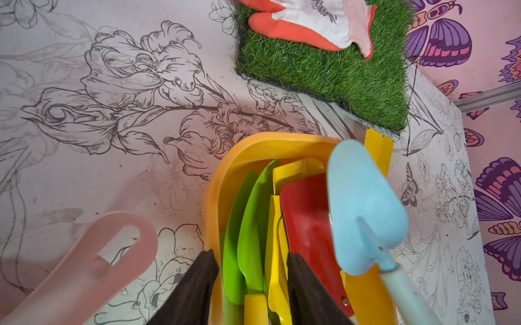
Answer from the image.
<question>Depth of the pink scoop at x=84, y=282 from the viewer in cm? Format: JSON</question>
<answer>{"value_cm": 9.5}</answer>
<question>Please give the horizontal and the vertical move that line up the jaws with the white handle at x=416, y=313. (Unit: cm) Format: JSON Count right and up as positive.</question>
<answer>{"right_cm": 10.0, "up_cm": -4.0}</answer>
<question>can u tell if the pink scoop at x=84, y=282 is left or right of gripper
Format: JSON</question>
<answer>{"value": "left"}</answer>
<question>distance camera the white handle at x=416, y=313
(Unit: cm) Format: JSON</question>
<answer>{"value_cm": 11.1}</answer>
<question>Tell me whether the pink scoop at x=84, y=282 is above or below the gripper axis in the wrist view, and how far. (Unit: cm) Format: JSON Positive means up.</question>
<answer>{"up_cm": -0.9}</answer>
